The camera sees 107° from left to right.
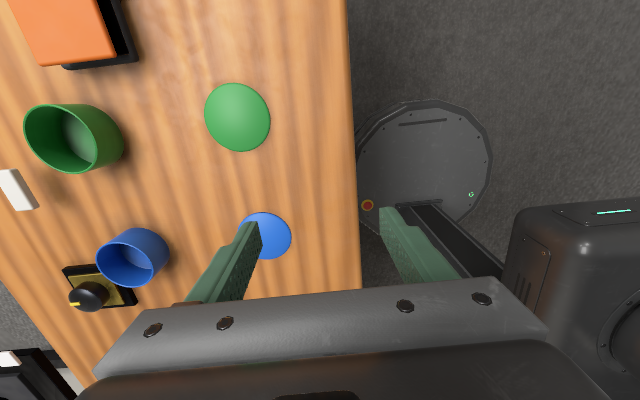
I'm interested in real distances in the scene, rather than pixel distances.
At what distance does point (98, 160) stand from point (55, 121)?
0.093 metres

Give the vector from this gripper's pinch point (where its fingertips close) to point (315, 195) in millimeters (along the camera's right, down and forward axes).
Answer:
(-7, -26, 235)

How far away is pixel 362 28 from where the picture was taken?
36.59 inches

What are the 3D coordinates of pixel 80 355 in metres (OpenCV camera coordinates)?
(-0.541, 0.351, 0.540)

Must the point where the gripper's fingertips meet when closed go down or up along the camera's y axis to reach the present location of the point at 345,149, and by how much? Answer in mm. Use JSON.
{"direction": "up", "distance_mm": 96}

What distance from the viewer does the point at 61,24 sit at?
0.268m

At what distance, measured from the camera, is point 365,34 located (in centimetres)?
93.7

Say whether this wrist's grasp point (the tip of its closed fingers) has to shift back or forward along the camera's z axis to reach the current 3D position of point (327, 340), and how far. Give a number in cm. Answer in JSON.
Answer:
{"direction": "back", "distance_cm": 10.4}

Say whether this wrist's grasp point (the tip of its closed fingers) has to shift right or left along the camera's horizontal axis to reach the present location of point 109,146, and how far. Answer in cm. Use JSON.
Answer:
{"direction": "left", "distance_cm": 29.5}

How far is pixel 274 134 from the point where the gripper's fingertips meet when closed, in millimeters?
239

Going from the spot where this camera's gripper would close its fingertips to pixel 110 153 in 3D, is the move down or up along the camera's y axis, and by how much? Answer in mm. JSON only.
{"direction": "up", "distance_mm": 85}

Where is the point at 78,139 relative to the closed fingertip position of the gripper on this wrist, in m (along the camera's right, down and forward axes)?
(-0.361, -0.109, 0.195)

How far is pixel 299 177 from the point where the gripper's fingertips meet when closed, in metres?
0.232

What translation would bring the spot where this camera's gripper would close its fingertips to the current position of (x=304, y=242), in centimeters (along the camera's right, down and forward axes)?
(-2.8, 5.8, 26.9)

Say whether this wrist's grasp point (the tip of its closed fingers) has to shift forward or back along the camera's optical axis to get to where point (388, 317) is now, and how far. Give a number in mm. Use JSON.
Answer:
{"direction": "back", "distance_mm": 100}

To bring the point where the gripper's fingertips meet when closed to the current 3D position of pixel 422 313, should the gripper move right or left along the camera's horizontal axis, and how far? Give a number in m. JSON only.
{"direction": "right", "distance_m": 0.027}

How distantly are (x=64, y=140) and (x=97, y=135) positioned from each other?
0.096 m

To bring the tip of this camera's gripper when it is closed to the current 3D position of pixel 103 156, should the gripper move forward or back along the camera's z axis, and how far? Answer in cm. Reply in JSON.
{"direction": "forward", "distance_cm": 16.9}

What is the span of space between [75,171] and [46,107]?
0.084m

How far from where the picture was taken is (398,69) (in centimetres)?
98.4
